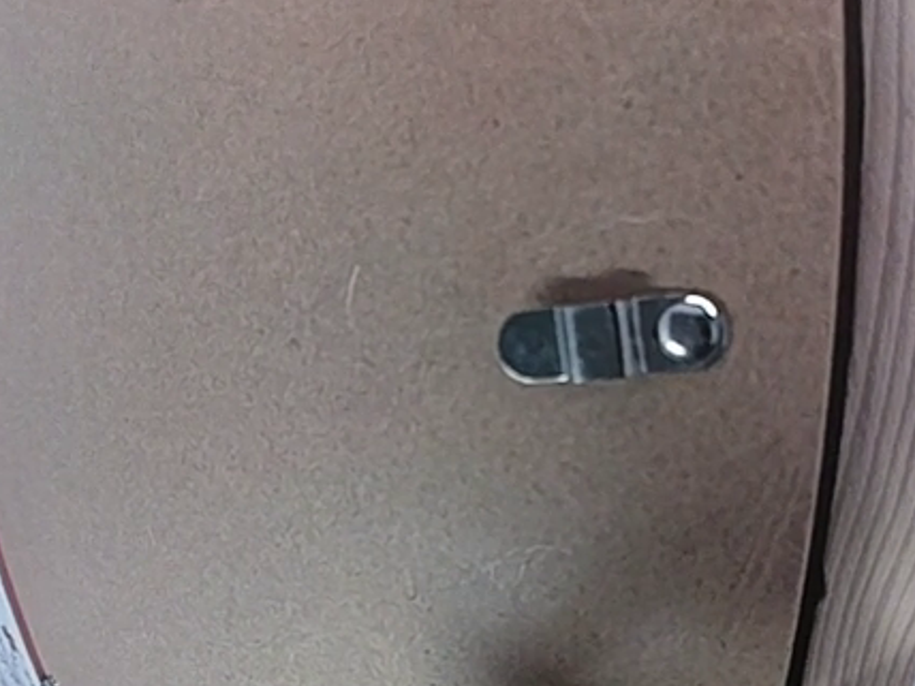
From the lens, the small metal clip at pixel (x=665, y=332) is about 9.3 centimetres away.
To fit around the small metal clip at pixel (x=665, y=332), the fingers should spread 1.0 centimetres.
